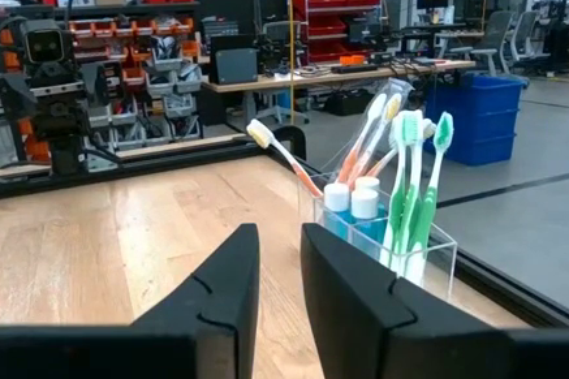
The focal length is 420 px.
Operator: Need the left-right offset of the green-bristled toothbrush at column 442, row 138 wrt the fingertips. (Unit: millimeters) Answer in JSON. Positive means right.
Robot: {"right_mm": 169}
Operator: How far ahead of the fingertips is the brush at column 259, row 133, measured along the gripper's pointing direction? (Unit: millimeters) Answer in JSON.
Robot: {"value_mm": 346}
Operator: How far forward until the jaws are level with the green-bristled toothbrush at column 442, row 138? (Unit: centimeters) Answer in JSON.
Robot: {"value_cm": 25.6}
